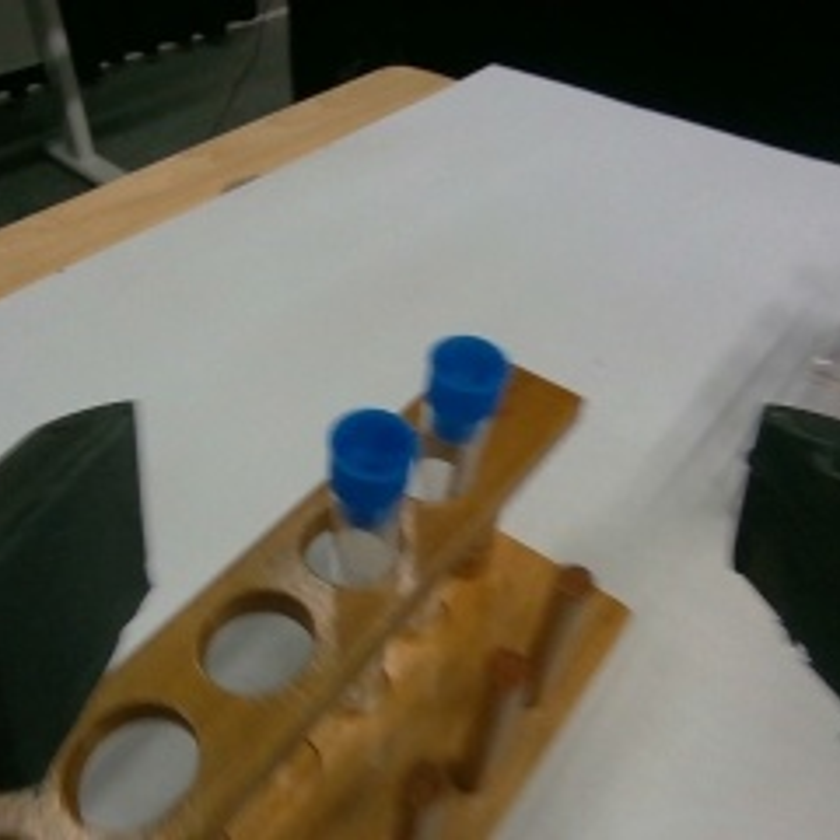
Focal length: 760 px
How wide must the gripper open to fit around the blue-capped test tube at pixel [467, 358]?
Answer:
Close to 1.4 cm.
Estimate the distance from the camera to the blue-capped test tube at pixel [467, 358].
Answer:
It's 15.5 cm away.
